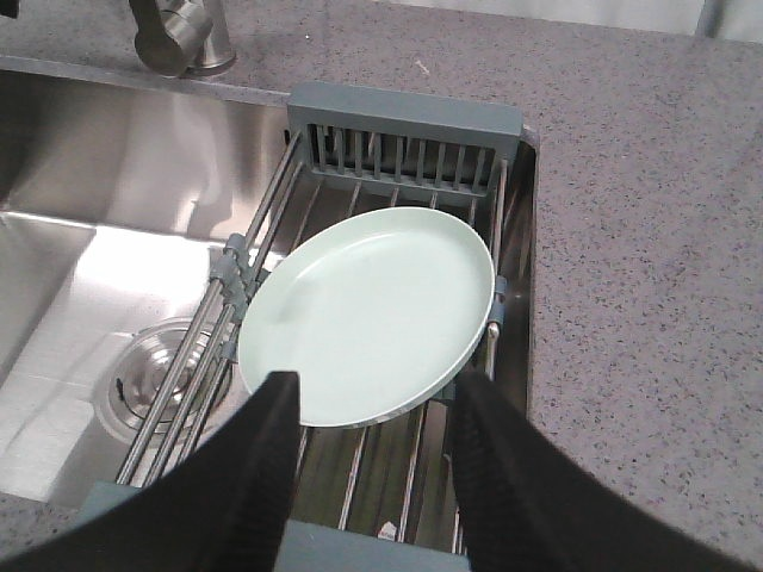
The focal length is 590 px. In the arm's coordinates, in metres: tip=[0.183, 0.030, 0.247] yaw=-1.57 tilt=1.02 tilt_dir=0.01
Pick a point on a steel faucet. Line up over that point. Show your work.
Steel faucet: at (179, 36)
Spot straight below the gripper: (376, 564)
Offset right in the picture ≈ -0.147 m
Offset up in the picture ≈ 0.340 m
Picture right, in the arm's axes = (cos(yaw), sin(yaw)) = (cos(-1.57), sin(-1.57)) = (0.001, -1.000)
Picture up, in the arm's axes = (-sin(yaw), cos(yaw)) = (1.000, 0.001)
Move = offset right × picture right + offset up × picture up = -0.147 × (0.001, -1.000) + 0.340 × (1.000, 0.001) = (0.340, 0.147) m
Goal = tip + move = (0.183, 0.030) + (0.340, 0.147) = (0.523, 0.177) m
Distance to move = √(0.340² + 0.147²) = 0.370 m
Lined up already (within 0.02 m)? 0.370 ≥ 0.02, so no
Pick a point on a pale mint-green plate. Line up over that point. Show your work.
Pale mint-green plate: at (370, 312)
Spot straight below the gripper: (376, 564)
Offset right in the picture ≈ -0.006 m
Offset up in the picture ≈ 0.158 m
Picture right, in the arm's axes = (cos(yaw), sin(yaw)) = (cos(-1.57), sin(-1.57)) = (0.001, -1.000)
Picture up, in the arm's axes = (-sin(yaw), cos(yaw)) = (1.000, 0.001)
Move = offset right × picture right + offset up × picture up = -0.006 × (0.001, -1.000) + 0.158 × (1.000, 0.001) = (0.158, 0.006) m
Goal = tip + move = (0.183, 0.030) + (0.158, 0.006) = (0.341, 0.036) m
Distance to move = √(0.158² + 0.006²) = 0.158 m
Lined up already (within 0.02 m)? 0.158 ≥ 0.02, so no
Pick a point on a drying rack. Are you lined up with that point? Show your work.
Drying rack: at (404, 119)
Spot straight below the gripper: (376, 564)
Offset right in the picture ≈ 0.017 m
Offset up in the picture ≈ 0.310 m
Picture right, in the arm's axes = (cos(yaw), sin(yaw)) = (cos(-1.57), sin(-1.57)) = (0.001, -1.000)
Picture up, in the arm's axes = (-sin(yaw), cos(yaw)) = (1.000, 0.001)
Move = offset right × picture right + offset up × picture up = 0.017 × (0.001, -1.000) + 0.310 × (1.000, 0.001) = (0.310, -0.017) m
Goal = tip + move = (0.183, 0.030) + (0.310, -0.017) = (0.493, 0.013) m
Distance to move = √(0.310² + (-0.017)²) = 0.310 m
Lined up (within 0.02 m)? 0.310 ≥ 0.02, so no
